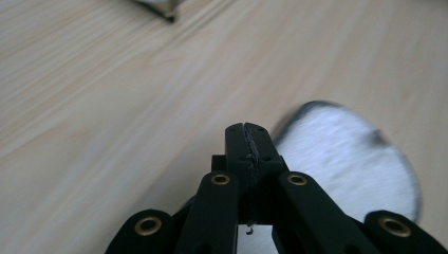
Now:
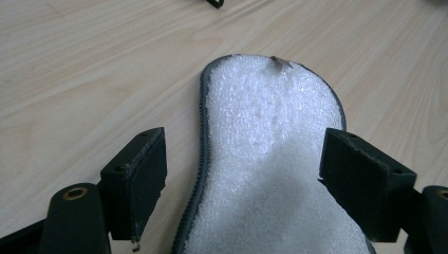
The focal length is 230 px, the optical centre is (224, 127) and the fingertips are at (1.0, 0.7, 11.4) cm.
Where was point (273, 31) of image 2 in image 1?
[233, 39]
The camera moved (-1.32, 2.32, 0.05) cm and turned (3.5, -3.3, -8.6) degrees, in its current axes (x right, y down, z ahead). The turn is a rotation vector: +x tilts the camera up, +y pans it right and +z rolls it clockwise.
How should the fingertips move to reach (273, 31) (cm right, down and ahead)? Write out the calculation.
Same point in image 1: (233, 39)
Lens distortion: small
With the camera's turn undone = (233, 39) rotated by (-3.5, 3.3, 8.6) degrees = (258, 58)
Parallax in y = 58 − 31 = 27 px
Pixels from centre = 58 − 127 = -69 px
Depth = (focal length × move down − pixels from centre × move ahead) / parallax = (230 × 2.32 − (-69) × 0.05) / 27 = (533.6 − (-3.45)) / 27 = 537.05 / 27 = 19.9 cm
Right of the camera = (x − centre x) × depth / focal length = (273 − 224) × 19.9 / 230 = 4.2 cm
Down from the camera = (y − centre y) × depth / focal length = (31 − 127) × 19.9 / 230 = -8.3 cm
Offset = (right, down, depth) − fingertips = (4.2, -8.3, 19.9) − (1.0, 0.7, 11.4) = (3.2, -9.0, 8.5) cm
Between the fingers? no
